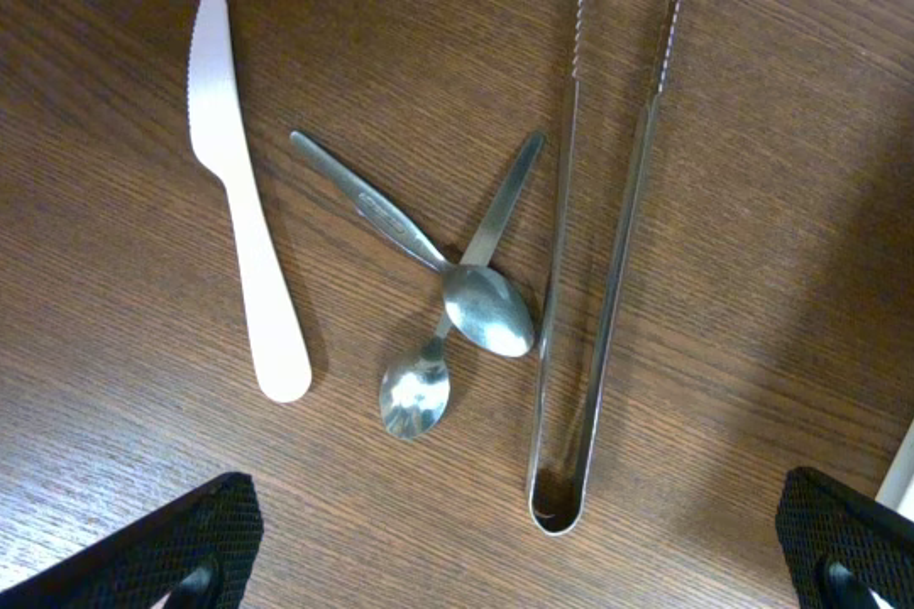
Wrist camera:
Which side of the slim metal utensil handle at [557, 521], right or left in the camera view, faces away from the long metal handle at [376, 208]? Right.
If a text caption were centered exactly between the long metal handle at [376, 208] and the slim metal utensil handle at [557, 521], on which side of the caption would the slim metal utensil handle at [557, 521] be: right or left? Right.
